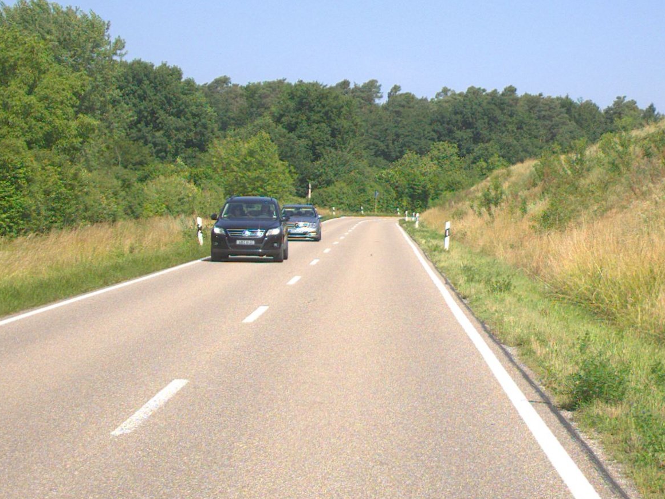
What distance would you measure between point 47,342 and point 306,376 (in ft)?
13.1

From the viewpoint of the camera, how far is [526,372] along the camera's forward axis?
1739 centimetres

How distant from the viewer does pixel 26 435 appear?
12501 mm

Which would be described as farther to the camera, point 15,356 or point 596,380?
point 15,356

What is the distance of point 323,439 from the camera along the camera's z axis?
40.7 feet

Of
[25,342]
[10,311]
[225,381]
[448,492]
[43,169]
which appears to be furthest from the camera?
[43,169]

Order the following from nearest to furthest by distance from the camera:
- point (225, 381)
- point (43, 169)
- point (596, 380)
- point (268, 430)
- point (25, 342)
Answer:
1. point (268, 430)
2. point (596, 380)
3. point (225, 381)
4. point (25, 342)
5. point (43, 169)

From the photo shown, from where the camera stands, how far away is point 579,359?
58.8 ft

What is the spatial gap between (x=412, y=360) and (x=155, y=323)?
5.56 m

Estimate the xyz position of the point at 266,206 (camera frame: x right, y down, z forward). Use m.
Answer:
(-1.66, -1.08, 49.47)

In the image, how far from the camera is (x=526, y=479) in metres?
10.7

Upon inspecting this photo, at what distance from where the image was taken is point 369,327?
899 inches

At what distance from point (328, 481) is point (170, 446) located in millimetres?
1709

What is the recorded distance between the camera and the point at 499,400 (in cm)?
1483

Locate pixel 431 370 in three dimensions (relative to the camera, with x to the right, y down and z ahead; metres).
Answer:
(0.88, 1.06, 17.30)

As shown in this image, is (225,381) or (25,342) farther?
(25,342)

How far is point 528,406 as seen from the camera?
1453cm

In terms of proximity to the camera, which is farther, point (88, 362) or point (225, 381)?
point (88, 362)

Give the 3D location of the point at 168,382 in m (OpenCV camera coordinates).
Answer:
(-1.34, 1.08, 16.11)

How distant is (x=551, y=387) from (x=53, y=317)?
388 inches

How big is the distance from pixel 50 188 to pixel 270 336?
54674mm

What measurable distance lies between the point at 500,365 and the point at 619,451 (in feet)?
19.6

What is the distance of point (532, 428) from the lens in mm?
13019
